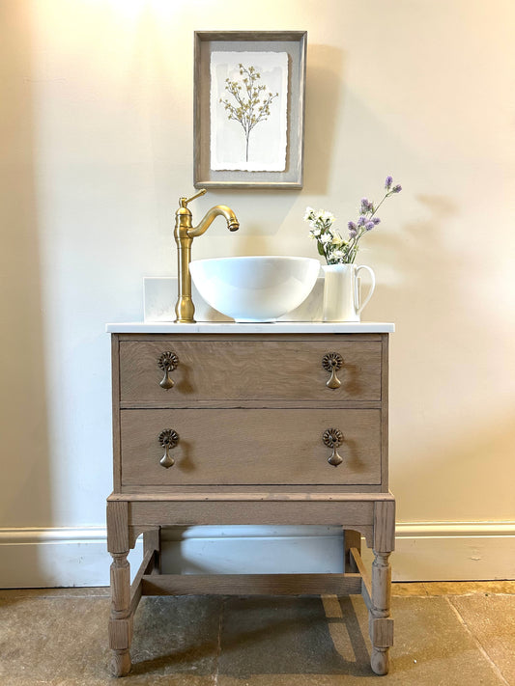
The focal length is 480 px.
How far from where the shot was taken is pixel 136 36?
4.42 ft

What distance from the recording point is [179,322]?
1189 millimetres

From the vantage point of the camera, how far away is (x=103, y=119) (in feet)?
4.50

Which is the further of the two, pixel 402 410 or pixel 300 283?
pixel 402 410

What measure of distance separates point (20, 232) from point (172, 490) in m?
0.89

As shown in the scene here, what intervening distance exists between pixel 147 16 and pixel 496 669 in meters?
1.86

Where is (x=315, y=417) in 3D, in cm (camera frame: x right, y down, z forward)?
(12, 16, 102)

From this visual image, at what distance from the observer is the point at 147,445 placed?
1019 millimetres

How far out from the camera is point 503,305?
143 centimetres

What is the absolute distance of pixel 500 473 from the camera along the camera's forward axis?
4.77 ft

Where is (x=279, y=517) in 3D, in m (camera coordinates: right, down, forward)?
(0.05, 0.37, 1.02)

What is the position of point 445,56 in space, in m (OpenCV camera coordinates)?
(0.54, -0.82, 1.37)

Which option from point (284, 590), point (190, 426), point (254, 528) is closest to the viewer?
point (190, 426)

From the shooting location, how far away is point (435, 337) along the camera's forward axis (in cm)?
143

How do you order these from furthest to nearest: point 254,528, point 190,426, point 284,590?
point 254,528 > point 284,590 > point 190,426

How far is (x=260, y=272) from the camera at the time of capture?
3.36 feet

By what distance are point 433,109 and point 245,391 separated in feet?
3.32

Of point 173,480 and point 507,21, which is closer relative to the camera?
point 173,480

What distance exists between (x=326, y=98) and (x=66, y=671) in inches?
62.6

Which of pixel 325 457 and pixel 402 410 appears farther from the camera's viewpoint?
pixel 402 410

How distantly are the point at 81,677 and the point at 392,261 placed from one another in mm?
1299

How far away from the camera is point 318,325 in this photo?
39.2 inches

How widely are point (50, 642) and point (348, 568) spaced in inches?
31.7
